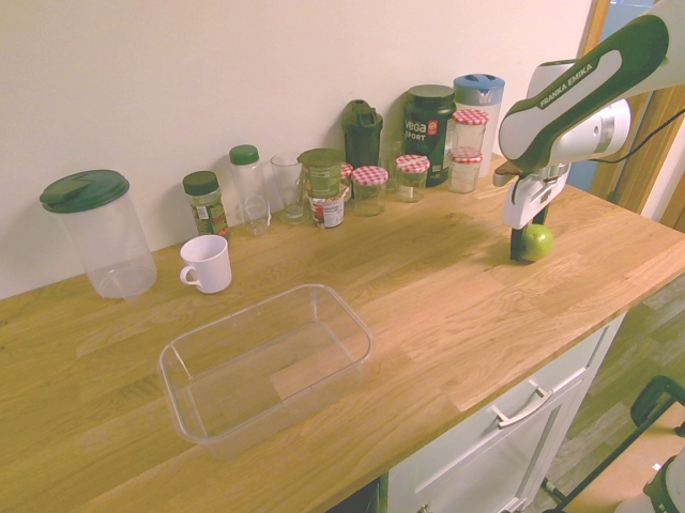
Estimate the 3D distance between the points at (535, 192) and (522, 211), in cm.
4.4
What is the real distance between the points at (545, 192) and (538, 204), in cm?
2.6
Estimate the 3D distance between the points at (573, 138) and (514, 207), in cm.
15.9
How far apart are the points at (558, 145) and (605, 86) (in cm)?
11.3
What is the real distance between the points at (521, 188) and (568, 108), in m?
0.203
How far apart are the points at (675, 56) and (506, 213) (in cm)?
33.6
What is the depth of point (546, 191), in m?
0.744
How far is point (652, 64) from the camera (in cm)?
40.9
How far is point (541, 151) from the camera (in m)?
0.556
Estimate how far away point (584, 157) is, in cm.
59.2
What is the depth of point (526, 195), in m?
0.681
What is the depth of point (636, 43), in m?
0.412
